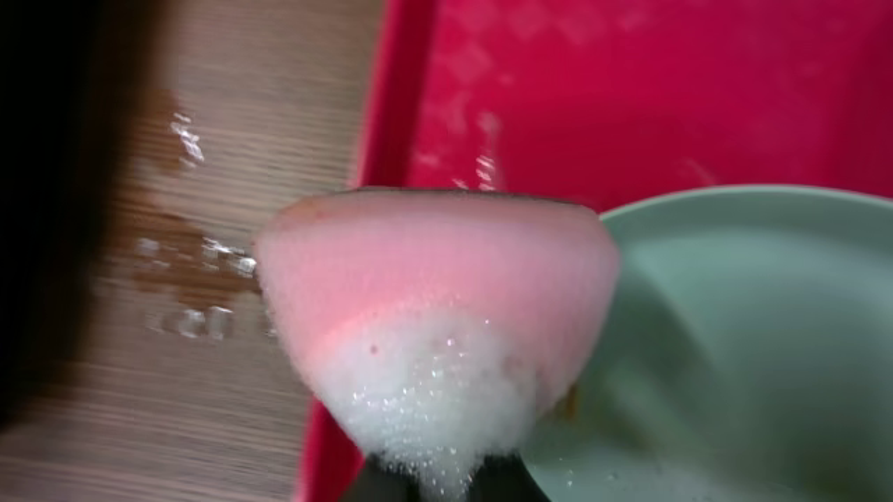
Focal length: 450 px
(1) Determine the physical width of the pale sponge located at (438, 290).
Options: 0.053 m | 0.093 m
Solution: 0.053 m
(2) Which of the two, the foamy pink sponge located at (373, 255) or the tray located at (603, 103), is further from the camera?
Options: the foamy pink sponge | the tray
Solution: the tray
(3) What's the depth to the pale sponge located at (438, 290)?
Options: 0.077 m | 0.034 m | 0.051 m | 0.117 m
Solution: 0.077 m
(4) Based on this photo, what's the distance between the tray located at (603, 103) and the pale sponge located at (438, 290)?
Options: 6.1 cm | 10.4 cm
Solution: 10.4 cm
